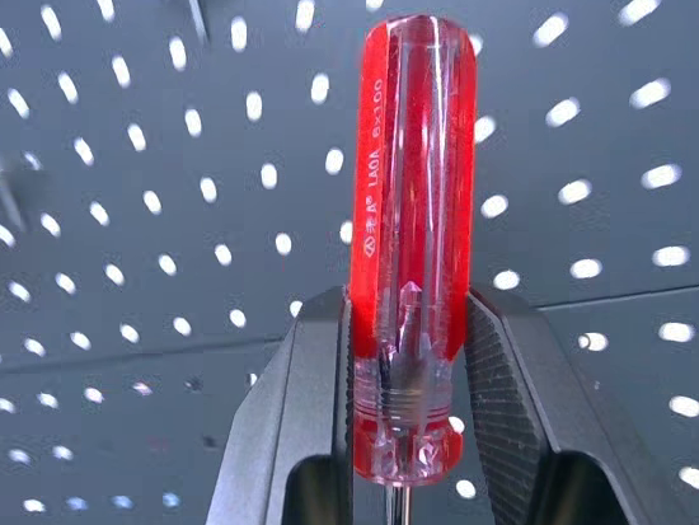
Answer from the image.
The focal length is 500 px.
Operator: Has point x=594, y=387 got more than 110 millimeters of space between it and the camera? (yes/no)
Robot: No
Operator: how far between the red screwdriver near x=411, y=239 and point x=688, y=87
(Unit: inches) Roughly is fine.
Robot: 4 inches
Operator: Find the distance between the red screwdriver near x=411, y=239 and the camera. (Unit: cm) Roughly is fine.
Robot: 9 centimeters
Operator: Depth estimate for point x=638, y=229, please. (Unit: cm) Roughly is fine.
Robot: 14 centimeters
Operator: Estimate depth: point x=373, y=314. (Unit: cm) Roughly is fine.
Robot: 9 centimeters
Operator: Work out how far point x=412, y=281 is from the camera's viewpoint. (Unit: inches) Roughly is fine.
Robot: 3 inches
